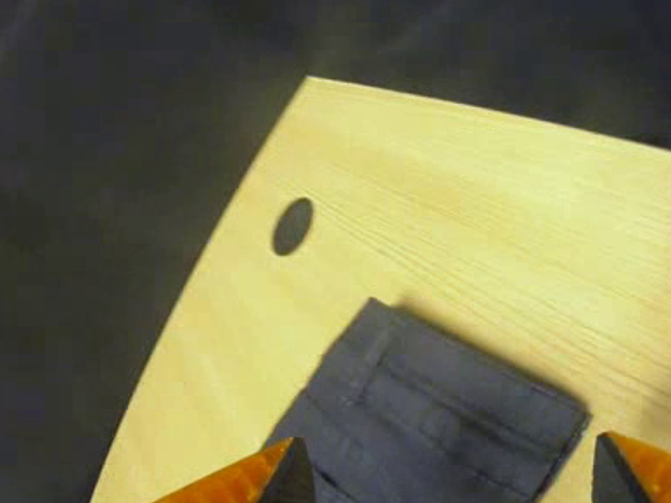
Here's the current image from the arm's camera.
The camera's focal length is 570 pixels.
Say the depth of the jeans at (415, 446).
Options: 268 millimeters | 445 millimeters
268 millimeters
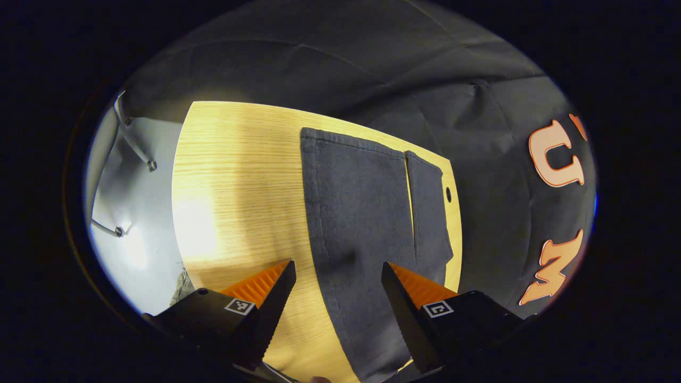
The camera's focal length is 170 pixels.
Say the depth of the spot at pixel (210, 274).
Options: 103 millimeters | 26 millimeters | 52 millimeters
103 millimeters
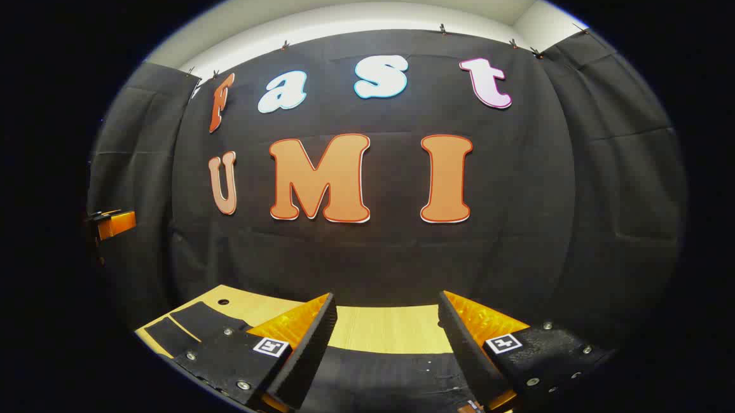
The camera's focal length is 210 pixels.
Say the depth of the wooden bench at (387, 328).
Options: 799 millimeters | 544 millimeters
544 millimeters
